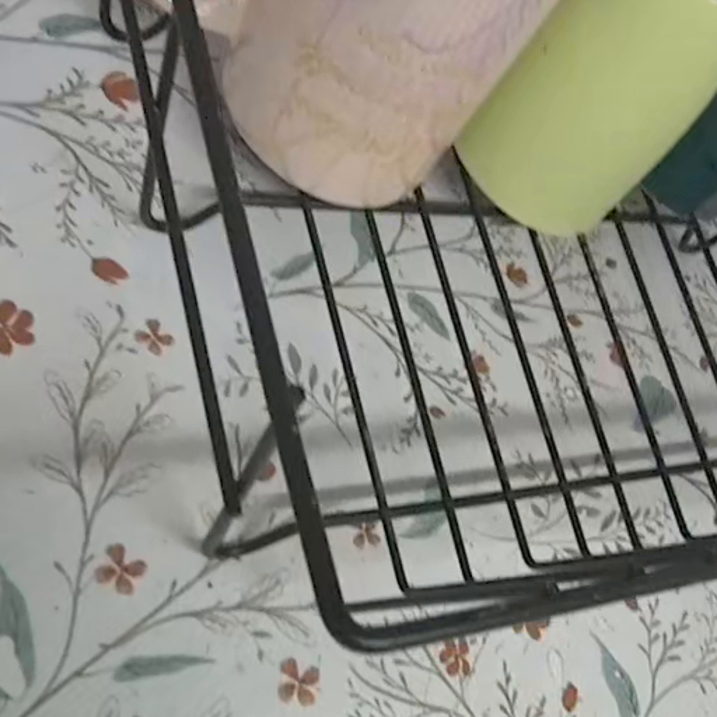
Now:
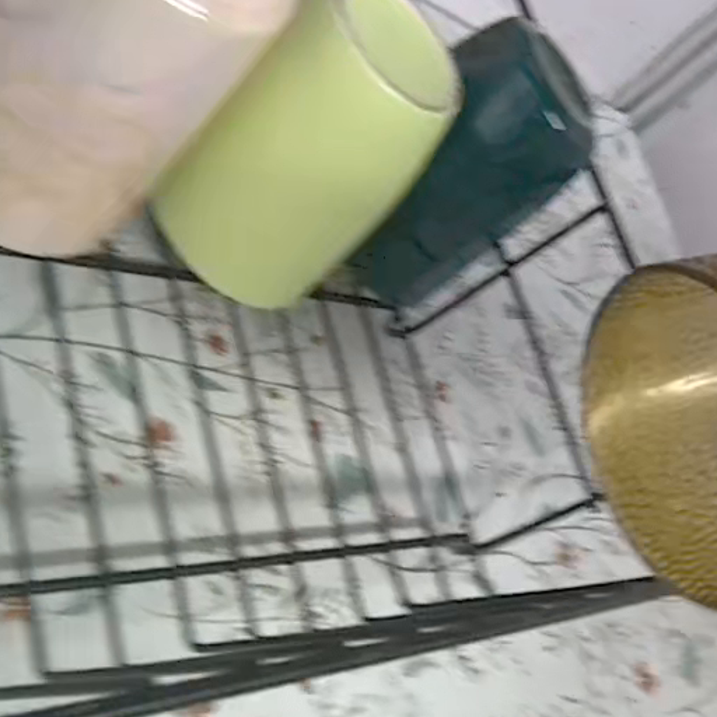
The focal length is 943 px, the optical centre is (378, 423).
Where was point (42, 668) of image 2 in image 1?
[405, 584]
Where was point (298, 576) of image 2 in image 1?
[619, 497]
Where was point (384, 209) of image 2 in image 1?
[692, 120]
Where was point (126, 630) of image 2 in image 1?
[469, 551]
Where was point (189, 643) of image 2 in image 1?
[528, 562]
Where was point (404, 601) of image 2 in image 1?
out of view
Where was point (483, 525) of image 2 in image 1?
out of view
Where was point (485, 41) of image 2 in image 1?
out of view
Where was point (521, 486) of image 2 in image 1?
out of view
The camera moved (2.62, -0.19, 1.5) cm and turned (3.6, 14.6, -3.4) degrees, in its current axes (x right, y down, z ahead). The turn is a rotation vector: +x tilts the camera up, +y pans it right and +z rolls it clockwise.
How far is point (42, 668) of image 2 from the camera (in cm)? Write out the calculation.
Same point in image 1: (405, 584)
Lens distortion: small, but non-square pixels can throw off triangulation
Depth ≈ 28.9 cm
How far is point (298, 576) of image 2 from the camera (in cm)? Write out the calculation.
Same point in image 1: (619, 497)
Lens distortion: small, but non-square pixels can throw off triangulation
Depth ≈ 37.1 cm
